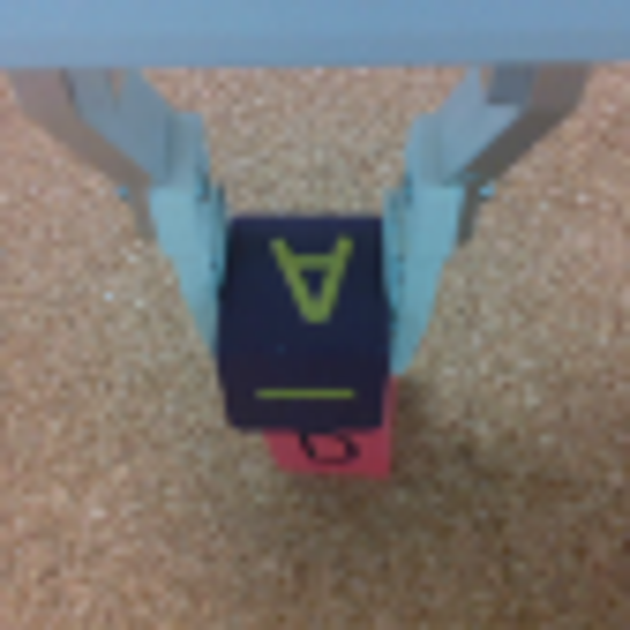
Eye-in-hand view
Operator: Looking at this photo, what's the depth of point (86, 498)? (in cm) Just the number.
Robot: 24.2
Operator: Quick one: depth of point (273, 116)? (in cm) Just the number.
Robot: 32.9
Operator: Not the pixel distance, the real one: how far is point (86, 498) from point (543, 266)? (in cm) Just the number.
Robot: 16.7
